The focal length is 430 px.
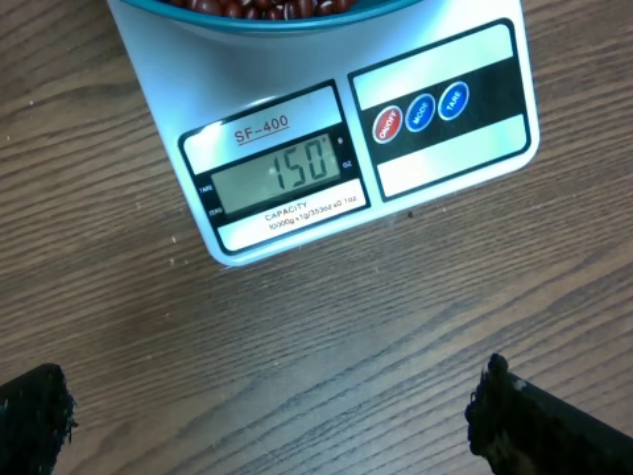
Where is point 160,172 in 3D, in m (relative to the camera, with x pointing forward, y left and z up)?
(0.193, 0.072, 0.030)

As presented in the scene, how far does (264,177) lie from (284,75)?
0.041m

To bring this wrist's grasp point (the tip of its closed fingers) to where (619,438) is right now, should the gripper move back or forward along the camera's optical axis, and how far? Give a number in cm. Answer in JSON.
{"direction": "back", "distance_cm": 2.7}

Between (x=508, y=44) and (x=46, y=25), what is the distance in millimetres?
195

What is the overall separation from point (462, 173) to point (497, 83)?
38 millimetres

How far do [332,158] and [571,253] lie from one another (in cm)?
13.1

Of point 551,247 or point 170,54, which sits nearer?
point 170,54

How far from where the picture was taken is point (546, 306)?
225 mm

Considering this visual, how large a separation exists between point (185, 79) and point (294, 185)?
61mm

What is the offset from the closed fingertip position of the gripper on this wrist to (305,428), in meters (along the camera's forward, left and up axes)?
(0.130, -0.003, -0.066)

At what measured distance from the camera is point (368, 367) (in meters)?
0.221

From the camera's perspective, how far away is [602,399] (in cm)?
23.8

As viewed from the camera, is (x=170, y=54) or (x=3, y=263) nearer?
(x=170, y=54)

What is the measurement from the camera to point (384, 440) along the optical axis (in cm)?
23.0

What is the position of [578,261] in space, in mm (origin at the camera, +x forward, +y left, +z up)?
(222, -129, -12)

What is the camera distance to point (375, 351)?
0.220m

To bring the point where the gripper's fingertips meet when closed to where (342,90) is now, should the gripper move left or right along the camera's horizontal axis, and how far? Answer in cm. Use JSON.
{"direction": "right", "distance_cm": 1.9}

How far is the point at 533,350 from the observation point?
0.229 m

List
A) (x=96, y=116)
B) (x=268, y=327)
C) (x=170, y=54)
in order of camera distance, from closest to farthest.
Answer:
(x=170, y=54) → (x=96, y=116) → (x=268, y=327)

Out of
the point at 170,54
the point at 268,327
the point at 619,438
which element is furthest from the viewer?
the point at 268,327

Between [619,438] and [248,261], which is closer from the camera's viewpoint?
[619,438]

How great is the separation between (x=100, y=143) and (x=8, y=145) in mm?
42

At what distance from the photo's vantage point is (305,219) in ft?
0.617

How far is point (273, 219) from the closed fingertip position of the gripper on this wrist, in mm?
101

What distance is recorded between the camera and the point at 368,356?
22.0 cm

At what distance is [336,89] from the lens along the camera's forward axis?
17.4cm

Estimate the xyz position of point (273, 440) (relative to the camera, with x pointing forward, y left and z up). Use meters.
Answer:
(0.224, 0.023, -0.107)
